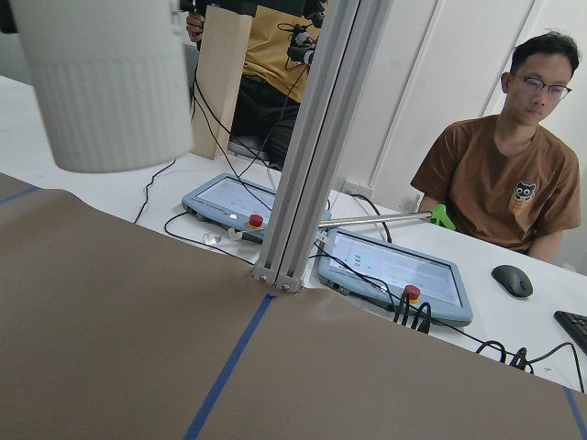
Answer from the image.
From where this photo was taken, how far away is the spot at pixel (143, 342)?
43.8cm
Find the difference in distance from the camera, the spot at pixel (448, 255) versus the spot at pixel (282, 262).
50.9cm
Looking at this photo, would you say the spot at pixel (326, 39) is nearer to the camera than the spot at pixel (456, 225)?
yes
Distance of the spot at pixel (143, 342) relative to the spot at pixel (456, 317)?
55.7cm
